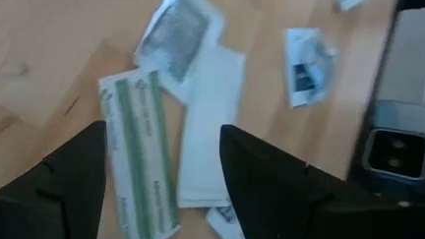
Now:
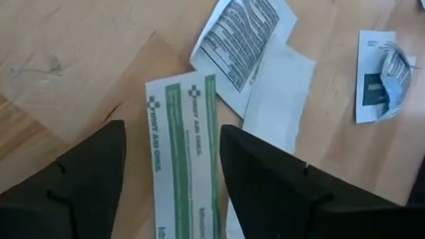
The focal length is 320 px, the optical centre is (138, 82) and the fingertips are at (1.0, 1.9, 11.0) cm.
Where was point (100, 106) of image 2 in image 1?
[63, 100]
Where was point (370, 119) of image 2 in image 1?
[302, 102]
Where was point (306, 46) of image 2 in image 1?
[235, 44]
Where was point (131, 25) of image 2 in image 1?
[83, 34]
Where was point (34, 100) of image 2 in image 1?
[9, 97]
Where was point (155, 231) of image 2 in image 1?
[117, 201]
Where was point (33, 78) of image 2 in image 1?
[7, 79]
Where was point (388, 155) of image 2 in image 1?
[324, 133]
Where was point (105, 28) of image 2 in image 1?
[63, 38]
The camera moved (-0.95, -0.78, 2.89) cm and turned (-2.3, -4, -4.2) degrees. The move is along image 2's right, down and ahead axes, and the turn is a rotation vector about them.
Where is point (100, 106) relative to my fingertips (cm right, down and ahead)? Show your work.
In image 1: (63, 100)
Lens distortion: small
Without the rotation = (63, 100) rotated by (2.3, 4, 4.2) degrees = (86, 82)
Shift in y = 82 − 106 = -24 px
Pixels from centre = 82 − 82 = 0 px
Depth = (focal length × move down − pixels from centre × move ahead) ÷ shift = (320 × (-0.78) − 0 × 2.89) ÷ (-24) = (-249.6 − 0) ÷ (-24) = -249.6 ÷ (-24) = 10.4 cm
Right of the camera = (x − centre x) × depth ÷ focal length = (100 − 138) × 10.4 ÷ 320 = -1.2 cm
Down from the camera = (y − centre y) × depth ÷ focal length = (106 − 82) × 10.4 ÷ 320 = 0.8 cm
From the fingertips = (right, down, depth) − fingertips = (-1.2, 0.8, 10.4) − (1.0, 1.9, 11.0) = (-2.2, -1.1, -0.6) cm
Between the fingers? maybe
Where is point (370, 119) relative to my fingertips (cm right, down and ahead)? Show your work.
In image 1: (302, 102)
Lens distortion: small
Without the rotation = (302, 102) rotated by (2.3, 4, 4.2) degrees = (329, 103)
Shift in x = 329 − 370 = -41 px
Pixels from centre = 329 − 138 = 191 px
Depth = (focal length × move right − pixels from centre × move ahead) ÷ shift = (320 × (-0.95) − 191 × 2.89) ÷ (-41) = (-304 − 551.99) ÷ (-41) = -855.99 ÷ (-41) = 20.9 cm
Right of the camera ≈ 15.4 cm
Down from the camera ≈ 2.5 cm
From the fingertips = (right, down, depth) − fingertips = (15.4, 2.5, 20.9) − (1.0, 1.9, 11.0) = (14.4, 0.6, 9.9) cm
Between the fingers? no
